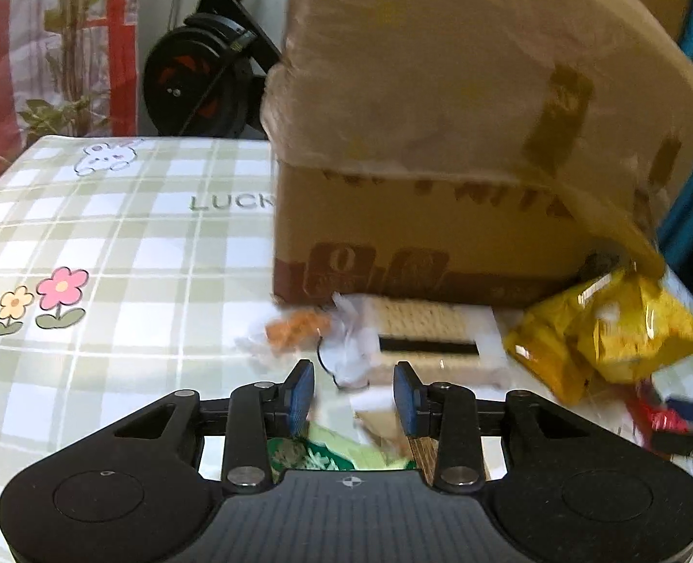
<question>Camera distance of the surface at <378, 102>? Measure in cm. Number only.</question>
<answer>13.0</answer>
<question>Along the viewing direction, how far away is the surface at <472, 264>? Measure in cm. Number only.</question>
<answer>20.6</answer>
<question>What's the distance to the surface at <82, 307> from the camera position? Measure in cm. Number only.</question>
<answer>18.2</answer>
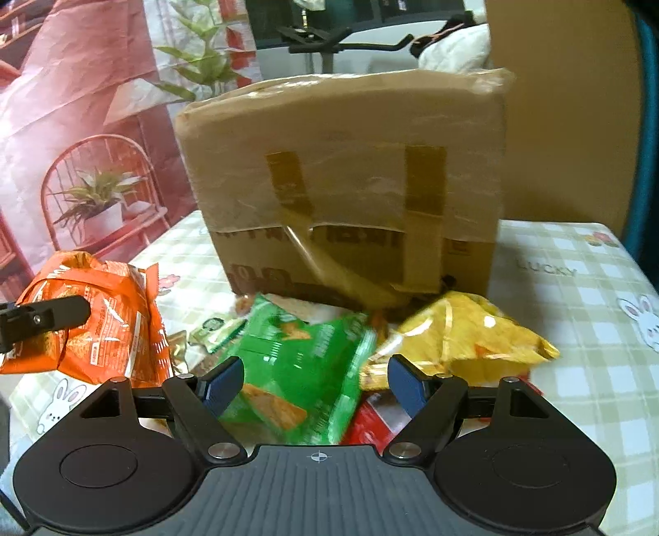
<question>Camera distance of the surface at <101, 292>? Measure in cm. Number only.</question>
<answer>17.6</answer>
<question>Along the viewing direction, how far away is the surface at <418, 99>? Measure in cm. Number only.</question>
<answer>16.7</answer>
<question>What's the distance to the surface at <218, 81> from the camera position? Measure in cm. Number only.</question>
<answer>88.7</answer>
